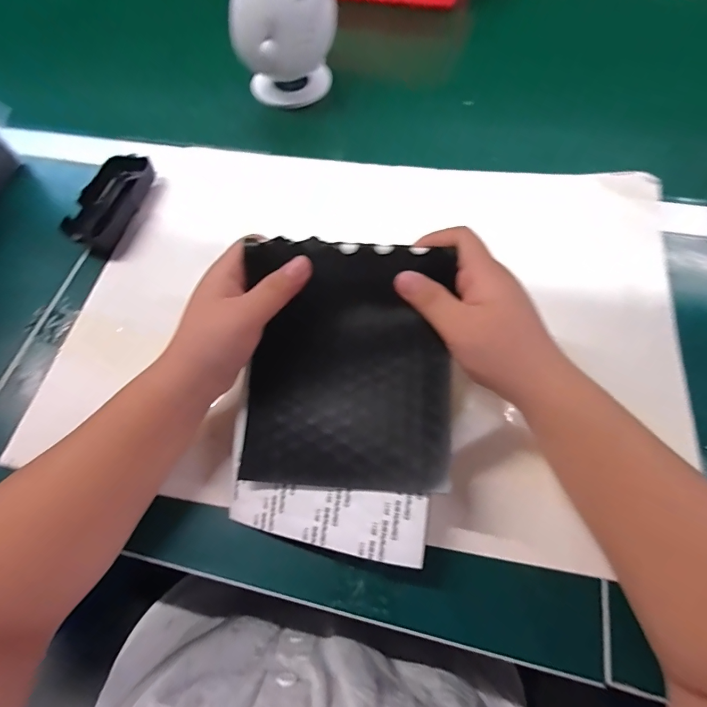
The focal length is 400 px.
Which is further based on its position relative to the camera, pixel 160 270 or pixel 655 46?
pixel 655 46

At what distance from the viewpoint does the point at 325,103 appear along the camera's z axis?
1.949 feet

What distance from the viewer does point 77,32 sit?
78.1 centimetres

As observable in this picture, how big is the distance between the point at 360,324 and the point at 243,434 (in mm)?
107

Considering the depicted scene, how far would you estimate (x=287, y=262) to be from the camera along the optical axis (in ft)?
0.83

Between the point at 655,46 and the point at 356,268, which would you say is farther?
the point at 655,46

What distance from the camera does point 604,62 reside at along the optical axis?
64.2 centimetres

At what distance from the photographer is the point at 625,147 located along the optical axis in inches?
27.48

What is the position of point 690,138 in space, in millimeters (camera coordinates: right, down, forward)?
(548, -350, 655)

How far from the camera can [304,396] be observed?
26.5 centimetres

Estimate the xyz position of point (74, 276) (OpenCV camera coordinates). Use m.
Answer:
(-0.264, -0.073, 0.381)

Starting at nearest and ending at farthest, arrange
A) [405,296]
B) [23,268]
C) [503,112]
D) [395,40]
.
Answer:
[405,296]
[23,268]
[395,40]
[503,112]

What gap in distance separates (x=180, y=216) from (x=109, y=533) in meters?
0.30

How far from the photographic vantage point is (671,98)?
641 mm

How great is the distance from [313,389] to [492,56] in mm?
669

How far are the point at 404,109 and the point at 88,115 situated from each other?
29.45 inches

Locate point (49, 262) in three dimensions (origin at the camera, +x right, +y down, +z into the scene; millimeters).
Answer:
(-288, -87, 382)

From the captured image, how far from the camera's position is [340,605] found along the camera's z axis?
10.00 inches

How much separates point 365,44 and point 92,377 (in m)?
0.56

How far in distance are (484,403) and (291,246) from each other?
16.0 cm

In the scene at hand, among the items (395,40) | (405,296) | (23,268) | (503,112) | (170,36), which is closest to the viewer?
(405,296)

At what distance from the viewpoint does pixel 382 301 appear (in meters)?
0.26

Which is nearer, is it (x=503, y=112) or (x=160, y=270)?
(x=160, y=270)
